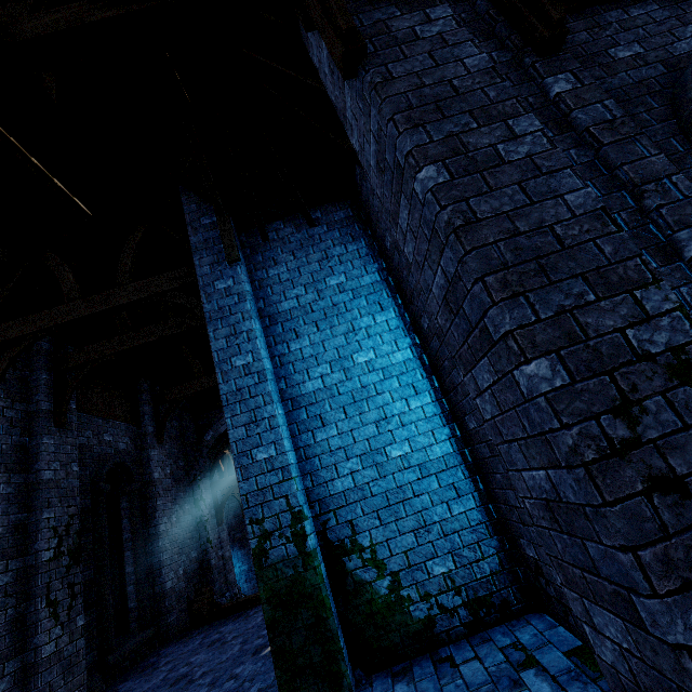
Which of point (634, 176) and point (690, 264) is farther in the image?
point (634, 176)

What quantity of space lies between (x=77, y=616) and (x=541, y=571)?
8.36m

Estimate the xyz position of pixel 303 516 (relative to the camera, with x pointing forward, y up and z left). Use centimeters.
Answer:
(464, -228, 57)

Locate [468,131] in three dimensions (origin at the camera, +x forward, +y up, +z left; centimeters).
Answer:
(257, 159, -91)

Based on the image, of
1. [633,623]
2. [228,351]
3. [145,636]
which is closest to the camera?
[633,623]

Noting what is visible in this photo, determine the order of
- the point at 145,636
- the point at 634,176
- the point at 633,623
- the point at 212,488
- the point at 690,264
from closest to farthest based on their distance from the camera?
1. the point at 633,623
2. the point at 690,264
3. the point at 634,176
4. the point at 145,636
5. the point at 212,488

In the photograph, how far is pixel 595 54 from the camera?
11.5 ft

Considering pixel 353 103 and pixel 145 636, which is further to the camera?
pixel 145 636

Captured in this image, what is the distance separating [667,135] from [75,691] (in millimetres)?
11599

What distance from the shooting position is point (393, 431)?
5.23 metres

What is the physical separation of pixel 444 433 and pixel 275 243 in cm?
455

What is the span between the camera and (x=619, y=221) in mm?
2797

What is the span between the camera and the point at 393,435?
522cm

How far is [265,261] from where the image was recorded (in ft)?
21.3

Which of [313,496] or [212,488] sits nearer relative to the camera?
[313,496]

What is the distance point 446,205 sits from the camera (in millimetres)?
2344

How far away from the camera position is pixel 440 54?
290cm

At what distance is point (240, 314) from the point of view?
228 inches

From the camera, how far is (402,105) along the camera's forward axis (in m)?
2.71

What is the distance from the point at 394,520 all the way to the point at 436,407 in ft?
5.68

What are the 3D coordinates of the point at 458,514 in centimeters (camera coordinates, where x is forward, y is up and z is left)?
(479, -233, -156)

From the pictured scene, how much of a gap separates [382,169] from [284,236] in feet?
12.4

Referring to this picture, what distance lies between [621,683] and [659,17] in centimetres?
593
